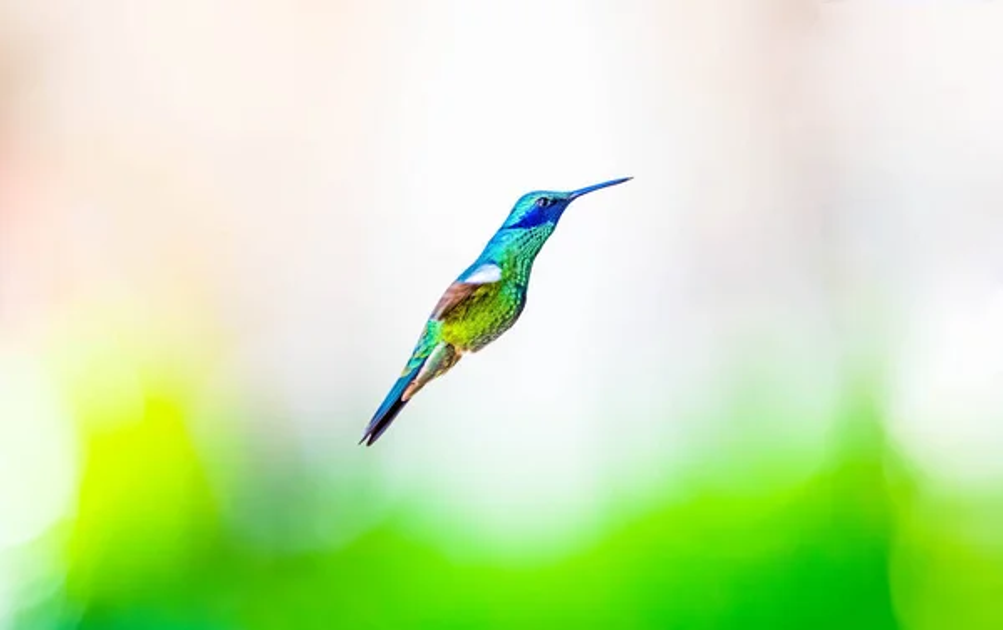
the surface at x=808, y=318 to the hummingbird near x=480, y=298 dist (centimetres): 10.0
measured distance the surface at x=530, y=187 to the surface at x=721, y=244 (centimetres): 6.1
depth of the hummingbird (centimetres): 34.7
